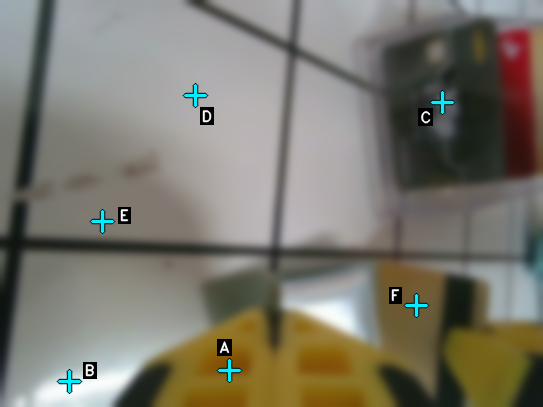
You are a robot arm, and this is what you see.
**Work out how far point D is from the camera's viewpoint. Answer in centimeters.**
13.6

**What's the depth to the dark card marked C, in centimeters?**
18.5

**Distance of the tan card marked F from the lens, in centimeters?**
17.0

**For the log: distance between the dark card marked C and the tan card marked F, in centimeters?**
11.2

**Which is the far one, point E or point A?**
point E

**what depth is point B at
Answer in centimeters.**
11.0

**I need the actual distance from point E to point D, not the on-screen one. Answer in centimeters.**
6.1

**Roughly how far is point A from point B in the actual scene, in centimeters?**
7.3

